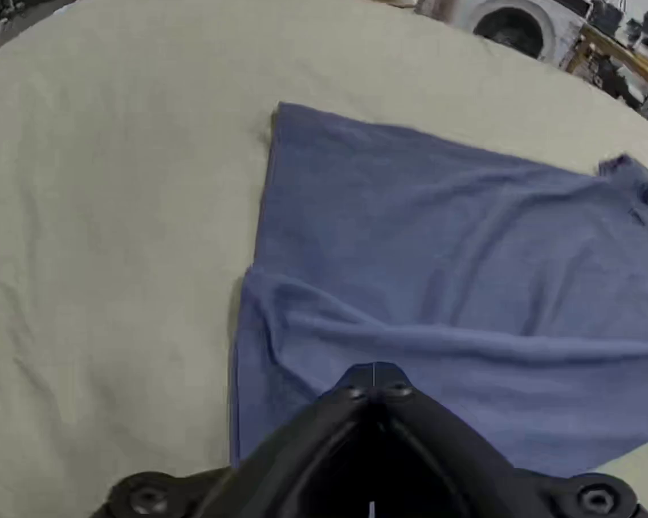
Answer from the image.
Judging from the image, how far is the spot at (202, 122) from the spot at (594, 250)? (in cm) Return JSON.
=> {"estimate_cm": 45.5}
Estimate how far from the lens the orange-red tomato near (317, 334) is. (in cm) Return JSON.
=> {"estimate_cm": null}
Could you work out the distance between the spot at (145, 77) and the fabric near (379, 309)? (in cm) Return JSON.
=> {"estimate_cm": 36.0}
